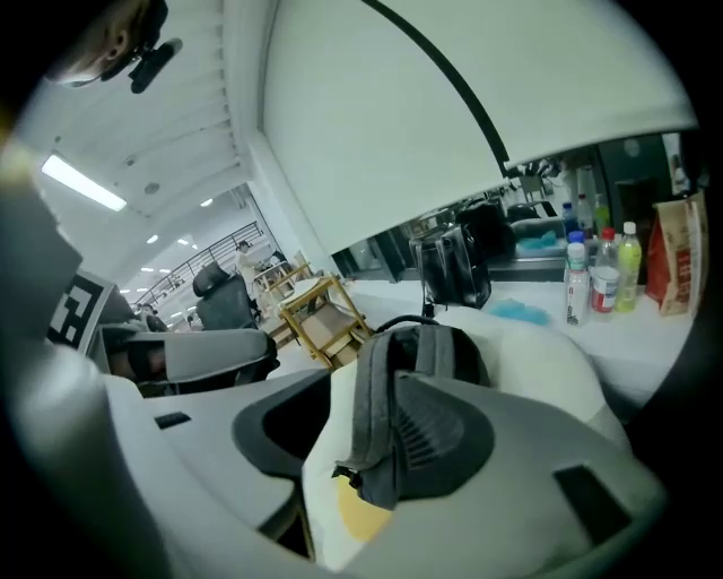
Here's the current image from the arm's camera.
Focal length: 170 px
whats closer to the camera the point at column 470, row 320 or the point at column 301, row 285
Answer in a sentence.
The point at column 470, row 320 is closer.
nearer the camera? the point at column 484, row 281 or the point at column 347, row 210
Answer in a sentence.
The point at column 484, row 281 is closest.
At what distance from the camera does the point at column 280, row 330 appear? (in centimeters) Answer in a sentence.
Its depth is about 244.7 centimeters.
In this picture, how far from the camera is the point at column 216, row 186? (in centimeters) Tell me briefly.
200.8 centimeters or so.
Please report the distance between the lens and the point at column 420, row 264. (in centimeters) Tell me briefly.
Close to 62.2 centimeters.
